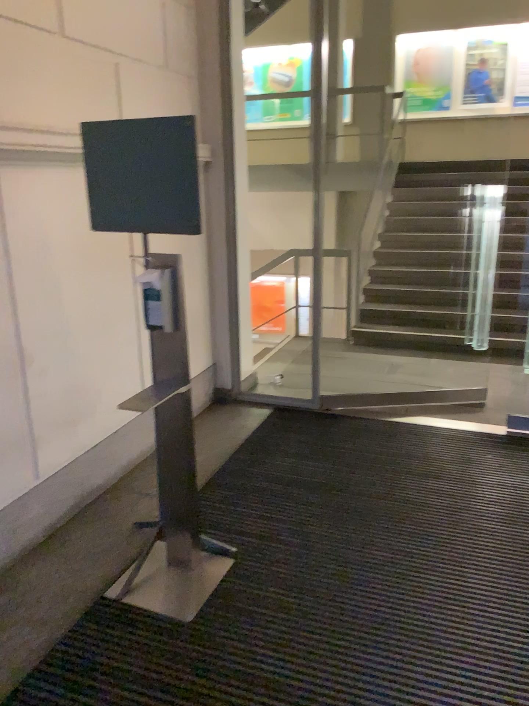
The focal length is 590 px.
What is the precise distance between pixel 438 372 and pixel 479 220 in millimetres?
1117

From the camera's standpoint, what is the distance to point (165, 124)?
215 cm

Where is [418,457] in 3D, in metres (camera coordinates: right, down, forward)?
(0.92, 0.67, 3.47)

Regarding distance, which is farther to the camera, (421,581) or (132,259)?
(132,259)

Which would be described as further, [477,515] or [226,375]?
[226,375]

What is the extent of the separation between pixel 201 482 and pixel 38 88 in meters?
2.06

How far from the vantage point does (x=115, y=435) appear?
10.6 feet

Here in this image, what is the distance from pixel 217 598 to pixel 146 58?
276 centimetres

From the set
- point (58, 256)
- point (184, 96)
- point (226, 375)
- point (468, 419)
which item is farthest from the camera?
point (226, 375)

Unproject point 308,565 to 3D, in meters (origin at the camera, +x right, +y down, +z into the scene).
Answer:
(0.19, 0.95, 2.52)

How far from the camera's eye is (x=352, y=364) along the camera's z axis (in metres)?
4.48

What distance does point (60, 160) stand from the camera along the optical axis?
256 cm

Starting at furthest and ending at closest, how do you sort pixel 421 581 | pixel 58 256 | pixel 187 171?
pixel 58 256 → pixel 421 581 → pixel 187 171

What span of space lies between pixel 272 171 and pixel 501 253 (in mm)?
1698

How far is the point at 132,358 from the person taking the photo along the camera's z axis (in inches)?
132

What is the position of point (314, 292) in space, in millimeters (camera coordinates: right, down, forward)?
(349, -364, 4035)

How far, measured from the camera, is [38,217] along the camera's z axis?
2.50 m

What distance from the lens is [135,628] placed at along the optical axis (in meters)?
2.16

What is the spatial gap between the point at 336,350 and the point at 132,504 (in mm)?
2220

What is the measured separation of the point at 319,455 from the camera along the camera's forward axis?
3.54 m

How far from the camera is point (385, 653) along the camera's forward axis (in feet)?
6.70

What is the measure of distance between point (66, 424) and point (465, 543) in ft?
6.36

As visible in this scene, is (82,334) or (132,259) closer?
(82,334)
